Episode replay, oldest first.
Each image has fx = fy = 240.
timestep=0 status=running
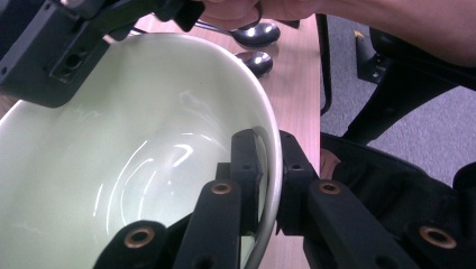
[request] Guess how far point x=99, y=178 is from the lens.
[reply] 14.7 centimeters
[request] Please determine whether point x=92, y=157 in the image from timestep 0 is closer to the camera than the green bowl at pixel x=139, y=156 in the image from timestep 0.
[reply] yes
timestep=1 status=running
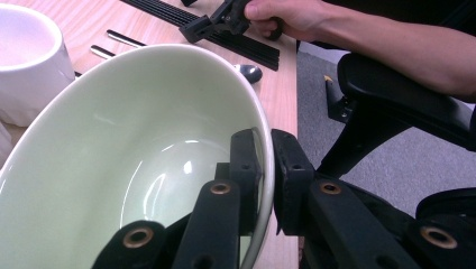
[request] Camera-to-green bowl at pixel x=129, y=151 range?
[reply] 16.4 centimeters
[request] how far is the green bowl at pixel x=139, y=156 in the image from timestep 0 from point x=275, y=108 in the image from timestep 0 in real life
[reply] 14.0 centimeters
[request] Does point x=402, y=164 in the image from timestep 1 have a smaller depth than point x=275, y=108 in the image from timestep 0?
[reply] no
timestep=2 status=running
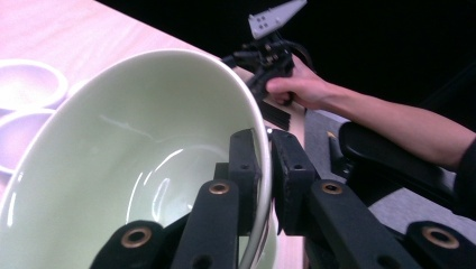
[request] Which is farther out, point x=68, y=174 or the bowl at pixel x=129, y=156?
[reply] the bowl at pixel x=129, y=156
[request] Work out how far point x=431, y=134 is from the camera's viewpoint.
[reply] 38.9 centimeters
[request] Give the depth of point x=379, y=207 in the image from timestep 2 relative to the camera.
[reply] 133.5 centimeters
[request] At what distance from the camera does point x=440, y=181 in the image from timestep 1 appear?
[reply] 137.0 centimeters
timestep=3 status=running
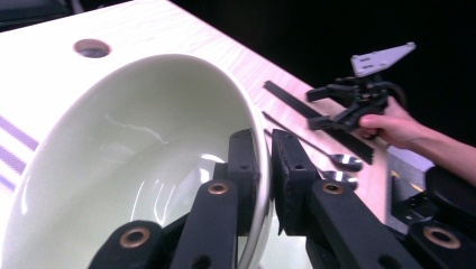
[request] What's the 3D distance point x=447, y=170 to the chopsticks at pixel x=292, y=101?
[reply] 29.2 centimeters
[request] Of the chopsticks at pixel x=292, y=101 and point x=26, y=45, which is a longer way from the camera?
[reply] the chopsticks at pixel x=292, y=101
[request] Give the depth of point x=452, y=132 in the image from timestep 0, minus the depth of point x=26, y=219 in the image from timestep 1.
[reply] 112.8 centimeters
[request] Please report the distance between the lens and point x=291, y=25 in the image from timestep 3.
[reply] 80.0 centimeters
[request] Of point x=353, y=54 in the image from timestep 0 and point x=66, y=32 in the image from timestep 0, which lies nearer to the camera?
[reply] point x=66, y=32 in the image from timestep 0
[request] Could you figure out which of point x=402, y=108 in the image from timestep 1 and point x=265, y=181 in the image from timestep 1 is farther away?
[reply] point x=402, y=108 in the image from timestep 1
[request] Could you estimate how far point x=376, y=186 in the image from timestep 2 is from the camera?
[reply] 44.6 centimeters
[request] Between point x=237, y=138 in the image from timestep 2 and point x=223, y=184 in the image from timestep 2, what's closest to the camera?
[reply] point x=223, y=184 in the image from timestep 2
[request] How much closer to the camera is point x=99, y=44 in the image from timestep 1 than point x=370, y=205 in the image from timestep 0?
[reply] 4.1 centimeters
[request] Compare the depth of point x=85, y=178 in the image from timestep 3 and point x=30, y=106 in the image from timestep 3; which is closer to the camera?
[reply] point x=85, y=178 in the image from timestep 3
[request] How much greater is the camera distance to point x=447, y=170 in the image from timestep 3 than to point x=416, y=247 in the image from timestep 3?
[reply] 36.4 centimeters
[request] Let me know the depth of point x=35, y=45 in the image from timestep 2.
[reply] 33.2 centimeters
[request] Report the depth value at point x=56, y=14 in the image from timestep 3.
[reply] 79.2 centimeters
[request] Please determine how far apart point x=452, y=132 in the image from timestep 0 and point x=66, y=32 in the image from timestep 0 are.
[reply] 161.5 centimeters
